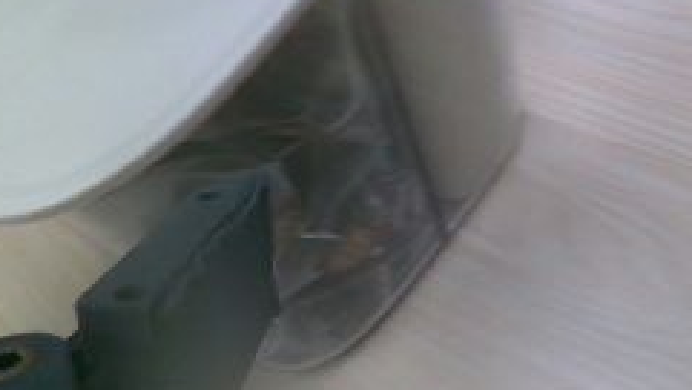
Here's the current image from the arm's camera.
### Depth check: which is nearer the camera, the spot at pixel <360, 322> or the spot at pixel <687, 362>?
the spot at pixel <687, 362>

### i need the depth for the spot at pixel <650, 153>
about 214 mm

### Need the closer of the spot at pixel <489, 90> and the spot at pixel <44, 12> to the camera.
the spot at pixel <44, 12>

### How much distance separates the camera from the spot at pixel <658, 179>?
about 207 mm

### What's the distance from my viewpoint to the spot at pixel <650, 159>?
about 213 mm

